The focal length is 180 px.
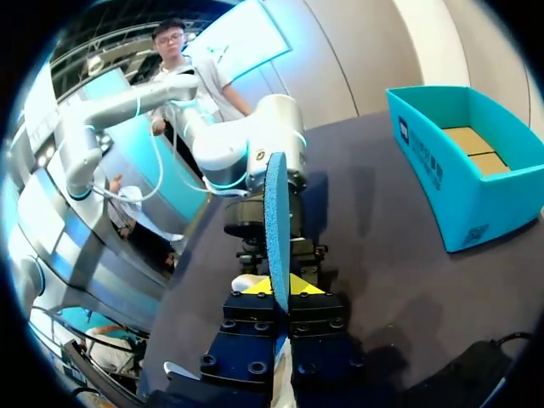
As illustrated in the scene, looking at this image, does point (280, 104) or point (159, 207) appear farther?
point (159, 207)

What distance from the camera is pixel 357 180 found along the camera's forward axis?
364 millimetres

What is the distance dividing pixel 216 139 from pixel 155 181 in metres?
2.364

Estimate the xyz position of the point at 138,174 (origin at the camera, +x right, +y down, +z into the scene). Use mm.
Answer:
(-1933, -459, 1767)

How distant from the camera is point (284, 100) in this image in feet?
0.950

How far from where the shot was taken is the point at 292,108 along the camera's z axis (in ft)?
0.959

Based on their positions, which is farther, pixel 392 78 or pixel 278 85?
pixel 278 85

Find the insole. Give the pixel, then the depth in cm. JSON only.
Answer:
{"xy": [277, 212], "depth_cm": 8.4}

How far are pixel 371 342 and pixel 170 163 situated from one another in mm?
2763

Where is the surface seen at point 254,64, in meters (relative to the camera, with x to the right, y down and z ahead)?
(-0.242, -1.206, 1.114)

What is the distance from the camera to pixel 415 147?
25.8cm

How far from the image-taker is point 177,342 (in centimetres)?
26.1

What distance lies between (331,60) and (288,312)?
1761mm

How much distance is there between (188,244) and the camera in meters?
0.501

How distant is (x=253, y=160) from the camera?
0.252 m

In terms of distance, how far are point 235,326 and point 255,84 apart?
206.1 centimetres

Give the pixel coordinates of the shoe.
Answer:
[247, 283]

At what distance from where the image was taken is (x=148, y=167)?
1.876 metres

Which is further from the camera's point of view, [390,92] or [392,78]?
[392,78]
